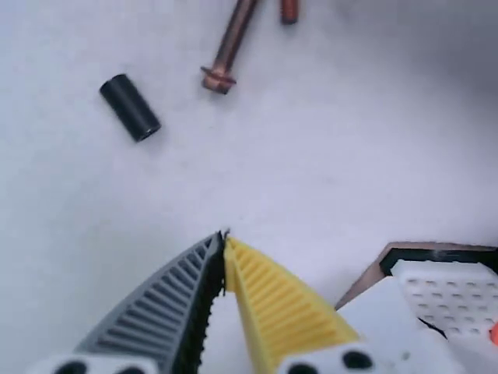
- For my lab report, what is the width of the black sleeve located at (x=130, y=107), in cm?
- The black sleeve located at (x=130, y=107): about 1.8 centimetres.
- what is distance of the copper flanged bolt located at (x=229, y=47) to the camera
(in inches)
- About 7.1 inches.
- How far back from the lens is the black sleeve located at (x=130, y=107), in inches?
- It's about 7.6 inches away.
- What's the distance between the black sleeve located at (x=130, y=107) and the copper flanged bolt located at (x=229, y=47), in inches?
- Looks like 2.5 inches.
